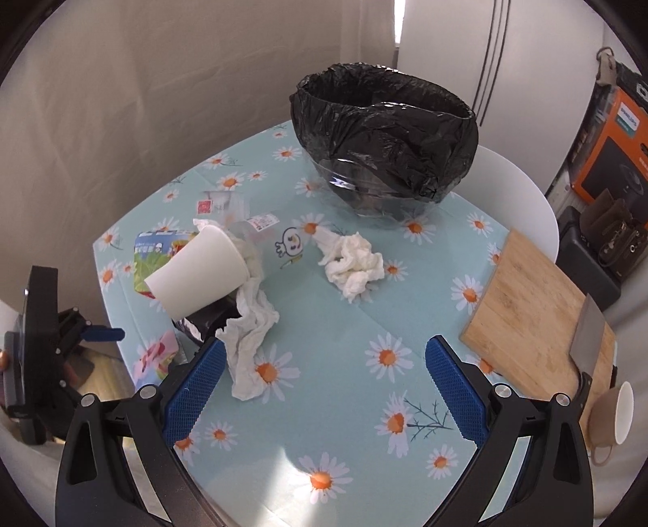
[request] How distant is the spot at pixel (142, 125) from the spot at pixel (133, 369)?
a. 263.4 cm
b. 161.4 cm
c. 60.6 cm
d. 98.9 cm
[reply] c
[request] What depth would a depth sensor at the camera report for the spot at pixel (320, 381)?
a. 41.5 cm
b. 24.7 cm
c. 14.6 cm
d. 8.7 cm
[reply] b
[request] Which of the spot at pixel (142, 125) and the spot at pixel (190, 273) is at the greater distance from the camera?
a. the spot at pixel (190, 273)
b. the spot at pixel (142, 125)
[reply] b
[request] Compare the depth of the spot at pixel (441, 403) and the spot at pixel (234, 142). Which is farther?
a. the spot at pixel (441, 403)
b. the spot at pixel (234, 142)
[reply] b
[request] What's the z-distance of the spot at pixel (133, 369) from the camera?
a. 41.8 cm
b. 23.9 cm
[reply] b
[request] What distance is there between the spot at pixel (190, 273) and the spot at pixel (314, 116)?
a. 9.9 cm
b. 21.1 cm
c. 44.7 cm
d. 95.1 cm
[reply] b
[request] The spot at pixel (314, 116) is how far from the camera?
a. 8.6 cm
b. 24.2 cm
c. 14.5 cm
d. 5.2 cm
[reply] b
